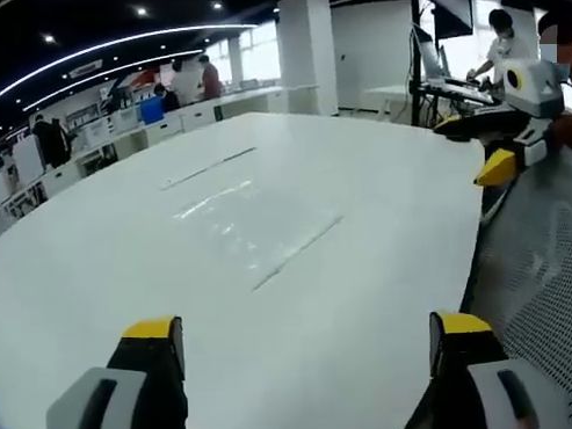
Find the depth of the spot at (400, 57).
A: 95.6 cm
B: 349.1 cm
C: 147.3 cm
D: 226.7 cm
B: 349.1 cm
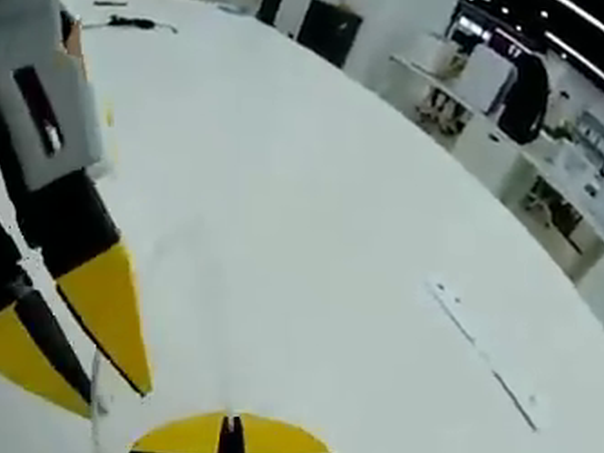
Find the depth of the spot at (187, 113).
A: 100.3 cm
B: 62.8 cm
B: 62.8 cm
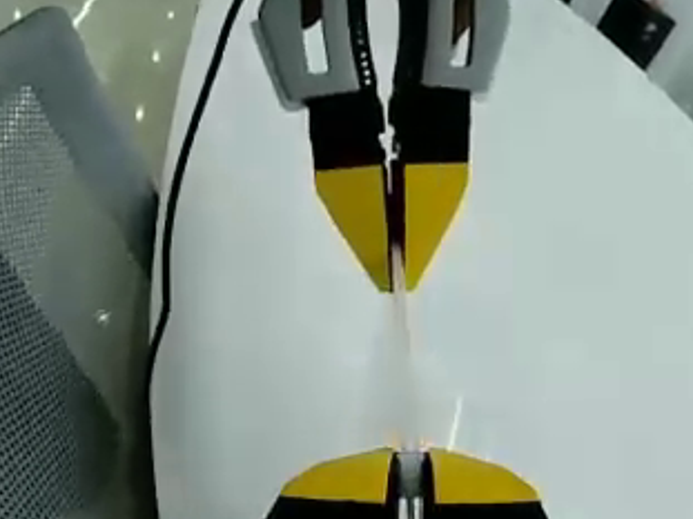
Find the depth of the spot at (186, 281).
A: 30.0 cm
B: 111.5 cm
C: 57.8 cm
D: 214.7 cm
A: 30.0 cm
